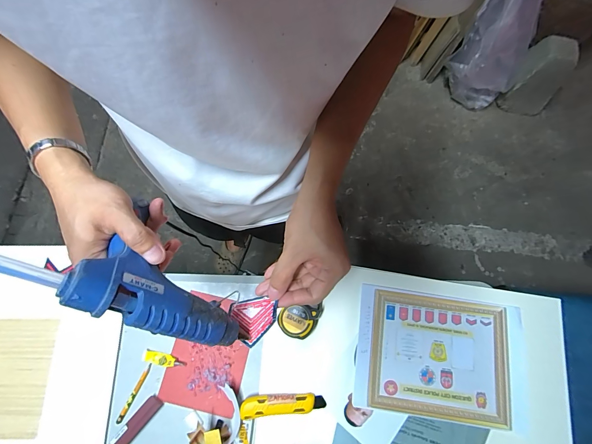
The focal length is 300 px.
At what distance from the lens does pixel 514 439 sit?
0.523m

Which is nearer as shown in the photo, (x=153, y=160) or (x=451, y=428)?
(x=153, y=160)

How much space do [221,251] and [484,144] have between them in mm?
1394

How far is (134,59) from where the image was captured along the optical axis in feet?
0.694

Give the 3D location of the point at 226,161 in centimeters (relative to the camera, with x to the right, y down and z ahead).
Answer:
(-7.7, -6.7, 33.6)

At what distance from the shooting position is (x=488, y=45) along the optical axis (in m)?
1.222

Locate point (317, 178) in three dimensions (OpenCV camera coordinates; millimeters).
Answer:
(22, -46, 318)

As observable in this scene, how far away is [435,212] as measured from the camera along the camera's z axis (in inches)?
55.01

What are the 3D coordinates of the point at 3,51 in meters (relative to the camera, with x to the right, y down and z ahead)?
(-0.283, -0.165, 0.289)

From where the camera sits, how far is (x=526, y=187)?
1.482 meters

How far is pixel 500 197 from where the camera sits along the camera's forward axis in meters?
1.460

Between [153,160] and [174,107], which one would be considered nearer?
[174,107]

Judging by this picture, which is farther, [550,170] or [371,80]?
[550,170]

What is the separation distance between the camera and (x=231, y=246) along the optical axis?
1.264m

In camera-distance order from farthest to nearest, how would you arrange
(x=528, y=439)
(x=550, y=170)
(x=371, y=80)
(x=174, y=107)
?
(x=550, y=170) → (x=528, y=439) → (x=371, y=80) → (x=174, y=107)

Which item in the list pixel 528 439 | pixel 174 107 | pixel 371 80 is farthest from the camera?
pixel 528 439

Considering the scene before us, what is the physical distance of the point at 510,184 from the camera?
1.484 metres

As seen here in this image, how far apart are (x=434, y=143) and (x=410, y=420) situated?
4.367 ft

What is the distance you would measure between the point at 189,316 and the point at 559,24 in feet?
5.989

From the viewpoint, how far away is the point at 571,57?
129.1cm

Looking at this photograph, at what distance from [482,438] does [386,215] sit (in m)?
0.962

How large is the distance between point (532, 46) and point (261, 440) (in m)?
1.759

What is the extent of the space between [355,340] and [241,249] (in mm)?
819
